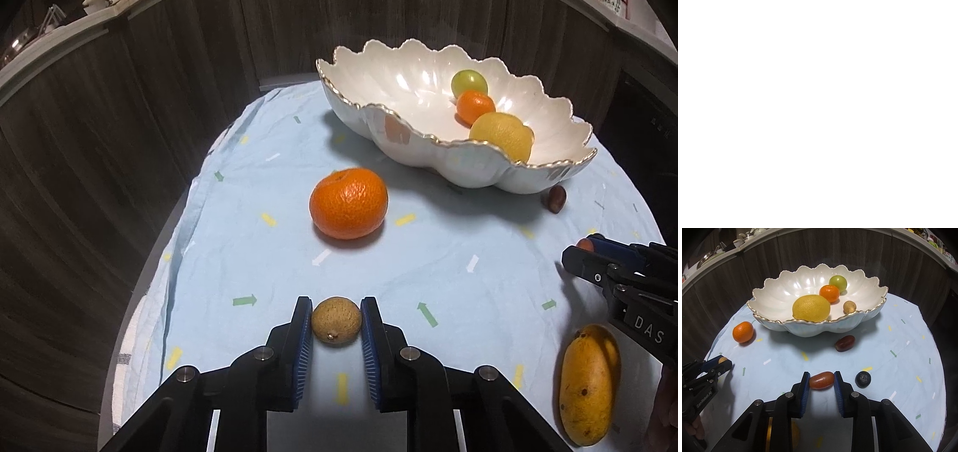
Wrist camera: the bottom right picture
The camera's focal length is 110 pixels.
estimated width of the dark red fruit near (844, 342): 2.0 cm
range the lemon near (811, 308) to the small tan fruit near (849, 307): 8.3 cm
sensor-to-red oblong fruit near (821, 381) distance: 11.4 cm
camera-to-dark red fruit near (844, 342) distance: 15.3 cm
